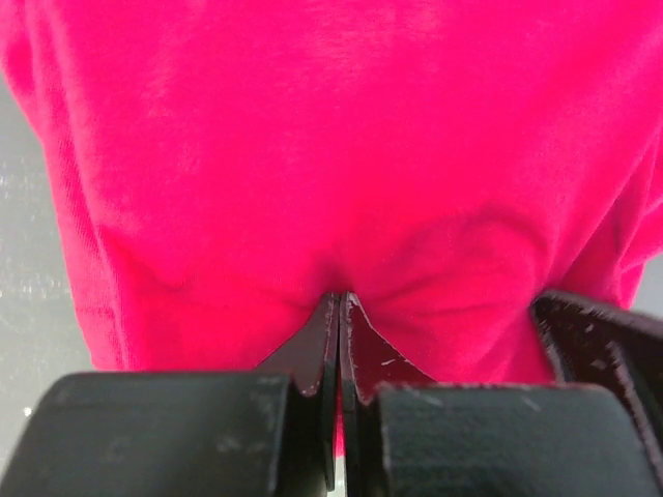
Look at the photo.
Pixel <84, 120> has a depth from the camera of 11.4 cm.
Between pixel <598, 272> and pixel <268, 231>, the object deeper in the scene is pixel <598, 272>.
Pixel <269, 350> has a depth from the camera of 14.0 cm.
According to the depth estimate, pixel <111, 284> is 12.5 cm from the camera.
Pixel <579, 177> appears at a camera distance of 14.6 cm.
